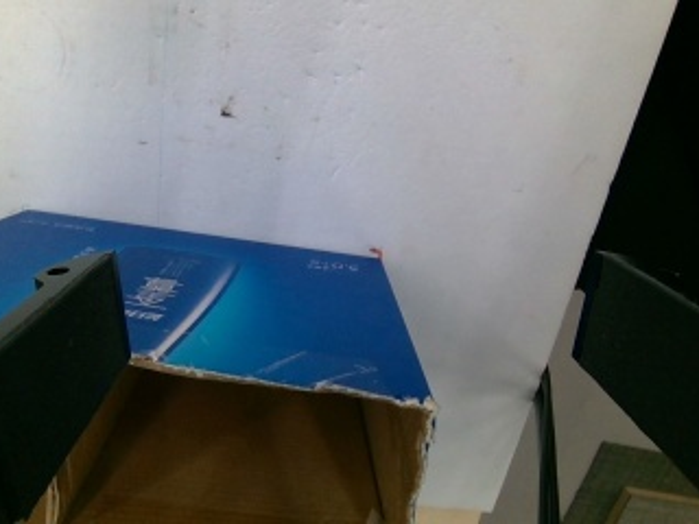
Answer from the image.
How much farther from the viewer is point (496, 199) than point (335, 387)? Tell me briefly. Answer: It's 15.2 cm deeper.
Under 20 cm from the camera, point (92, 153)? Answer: no
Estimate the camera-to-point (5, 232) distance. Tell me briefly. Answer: It's about 25.6 cm away.
